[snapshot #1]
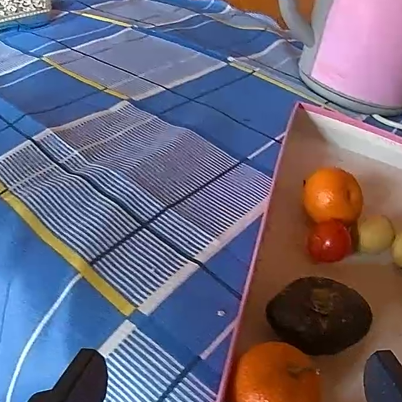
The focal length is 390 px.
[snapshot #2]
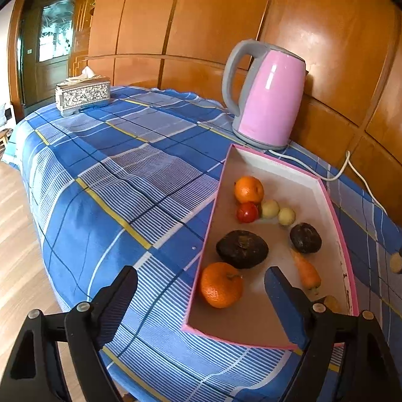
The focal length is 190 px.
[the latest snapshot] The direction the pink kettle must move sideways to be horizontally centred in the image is left.
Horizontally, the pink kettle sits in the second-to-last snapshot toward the right.
